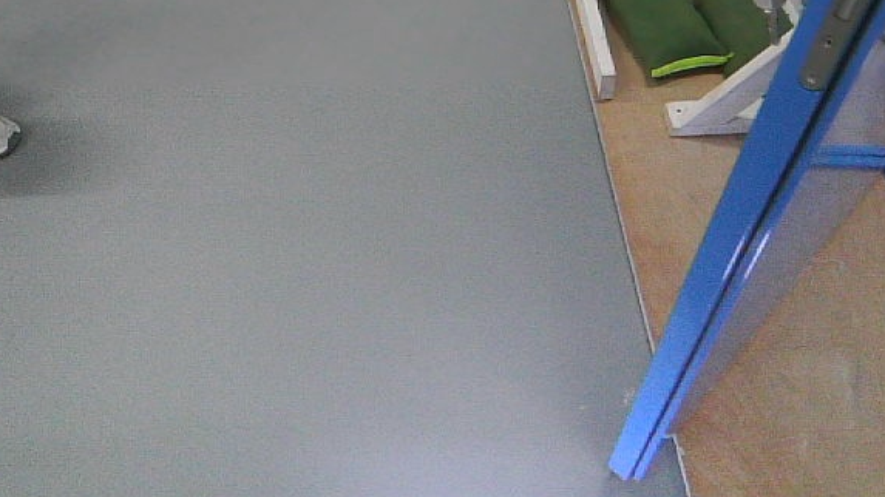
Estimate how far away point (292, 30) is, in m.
1.968
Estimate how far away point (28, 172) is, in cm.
166.4
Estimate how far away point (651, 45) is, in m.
1.793
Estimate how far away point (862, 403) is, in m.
1.295
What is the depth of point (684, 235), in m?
1.522
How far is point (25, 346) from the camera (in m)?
1.379
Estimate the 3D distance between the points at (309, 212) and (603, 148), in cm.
64.8
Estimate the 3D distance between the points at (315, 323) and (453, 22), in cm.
87.7
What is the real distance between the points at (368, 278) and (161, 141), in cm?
65.3
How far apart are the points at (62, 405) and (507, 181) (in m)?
0.937
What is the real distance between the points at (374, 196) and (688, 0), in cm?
97.0
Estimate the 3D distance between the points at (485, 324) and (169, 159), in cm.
82.4
